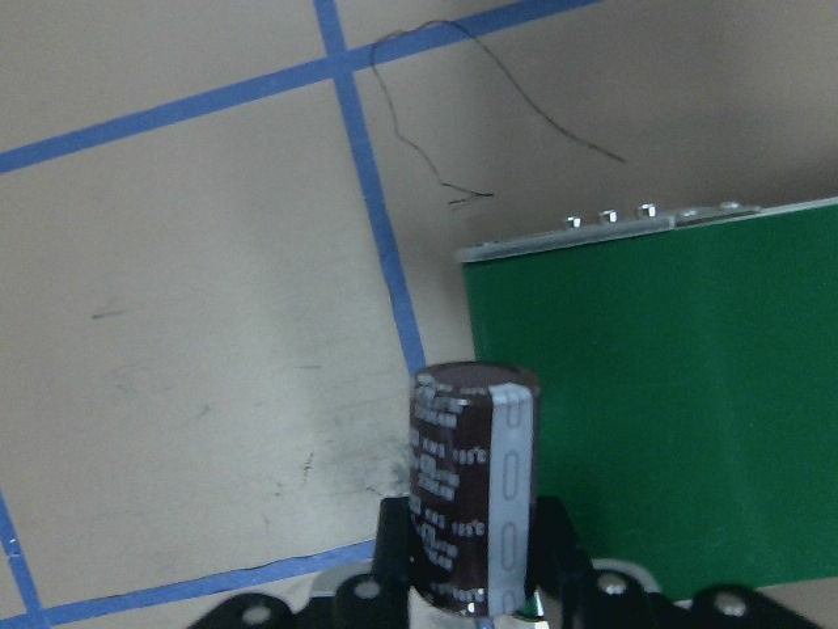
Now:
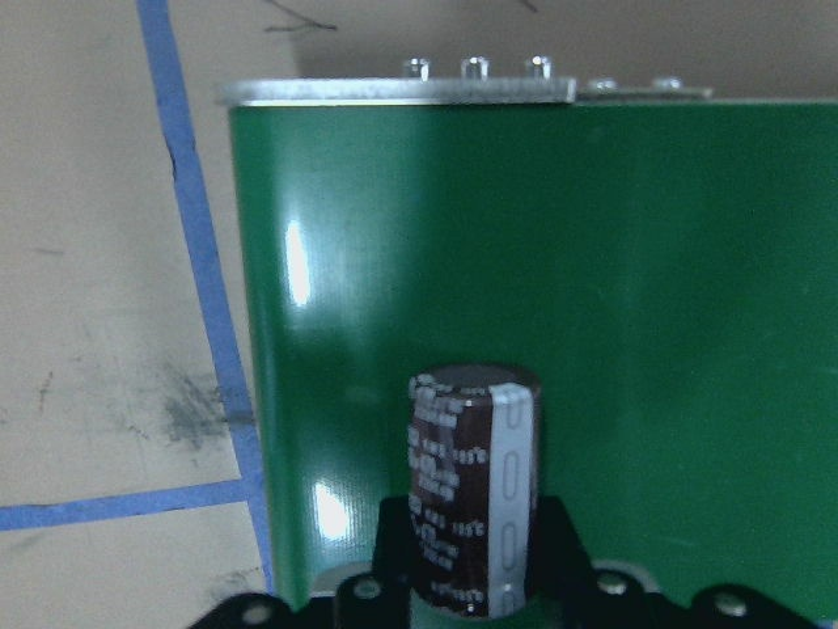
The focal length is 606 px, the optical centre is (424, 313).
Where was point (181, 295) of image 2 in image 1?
[400, 386]
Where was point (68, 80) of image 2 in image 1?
[322, 253]
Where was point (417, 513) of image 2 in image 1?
on the gripper
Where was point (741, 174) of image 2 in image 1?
[790, 256]
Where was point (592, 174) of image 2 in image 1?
[692, 270]
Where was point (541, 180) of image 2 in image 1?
[660, 277]
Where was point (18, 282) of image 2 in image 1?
[290, 390]
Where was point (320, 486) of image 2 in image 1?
hidden
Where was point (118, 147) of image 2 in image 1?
[355, 291]
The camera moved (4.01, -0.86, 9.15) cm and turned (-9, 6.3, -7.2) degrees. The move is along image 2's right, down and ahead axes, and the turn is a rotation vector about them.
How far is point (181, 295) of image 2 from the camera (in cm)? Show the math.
In image 1: (400, 386)
Lens distortion: small
With the camera's turn undone = (400, 386) rotated by (9, -6.3, 7.2) degrees = (330, 283)
Parallax in x = 330 - 181 = 149 px
Pixels from centre = 330 - 424 = -94 px
Depth = (focal length * move right - pixels from centre * move ahead) / parallax = (606 * 4.01 - (-94) * 9.15) / 149 = (2430.06 - (-860.1)) / 149 = 3290.16 / 149 = 22.1 cm
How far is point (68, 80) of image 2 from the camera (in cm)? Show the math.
In image 1: (322, 253)
Lens distortion: small
With the camera's turn undone = (322, 253) rotated by (9, -6.3, 7.2) degrees = (263, 134)
Parallax in x = 263 - 68 = 195 px
Pixels from centre = 263 - 424 = -161 px
Depth = (focal length * move right - pixels from centre * move ahead) / parallax = (606 * 4.01 - (-161) * 9.15) / 195 = (2430.06 - (-1473.15)) / 195 = 3903.21 / 195 = 20.0 cm
